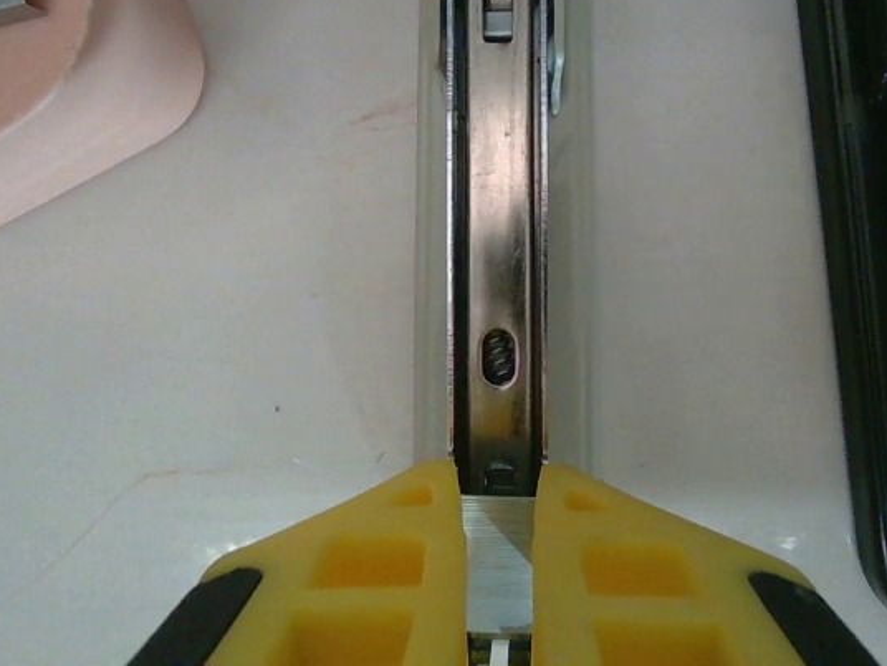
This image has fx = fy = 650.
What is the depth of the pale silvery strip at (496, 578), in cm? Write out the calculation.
Actual size ≈ 2.0 cm
Edges: (496, 635), (498, 497)
Apparent size = √((498 − 496)² + (635 − 497)²) = 138 px
Distance = focal length × actual size / apparent size = 650 × 2.0 / 138 = 9.4 cm
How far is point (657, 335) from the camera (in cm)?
12.8
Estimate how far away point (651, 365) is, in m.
0.13
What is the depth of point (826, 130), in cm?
12.0
